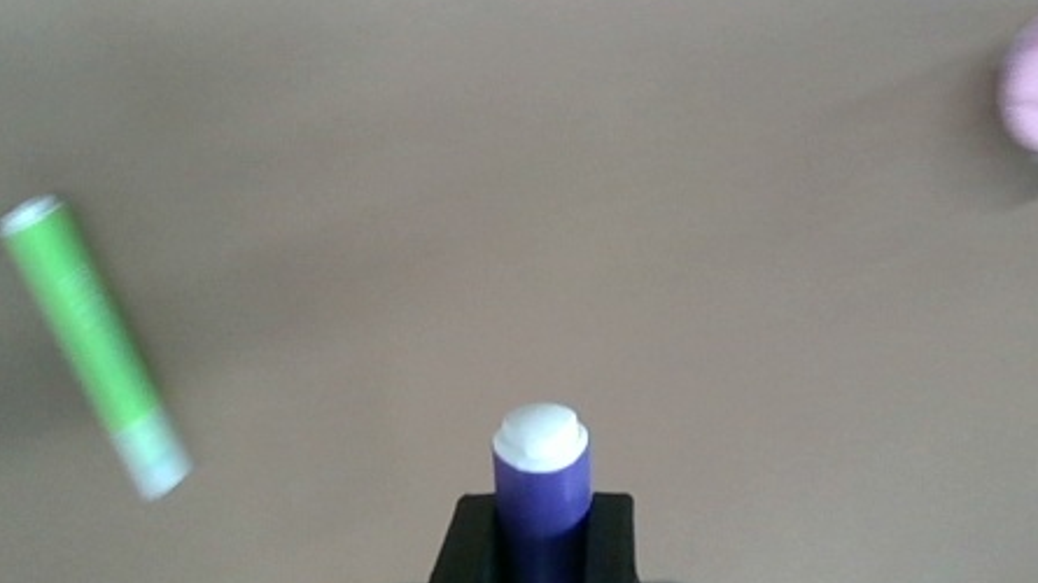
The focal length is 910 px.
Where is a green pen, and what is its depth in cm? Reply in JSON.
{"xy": [94, 348], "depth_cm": 36.1}
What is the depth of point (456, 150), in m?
0.39
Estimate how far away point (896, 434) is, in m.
0.52
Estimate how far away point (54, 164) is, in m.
0.34
